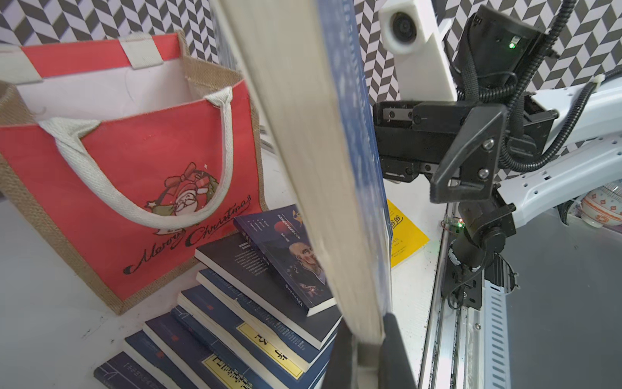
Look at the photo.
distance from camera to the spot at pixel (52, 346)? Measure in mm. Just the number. 350
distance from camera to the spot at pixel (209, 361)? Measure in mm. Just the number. 307
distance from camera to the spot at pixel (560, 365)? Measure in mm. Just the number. 368
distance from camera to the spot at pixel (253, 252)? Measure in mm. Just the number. 396
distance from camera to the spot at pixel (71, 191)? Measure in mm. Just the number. 258
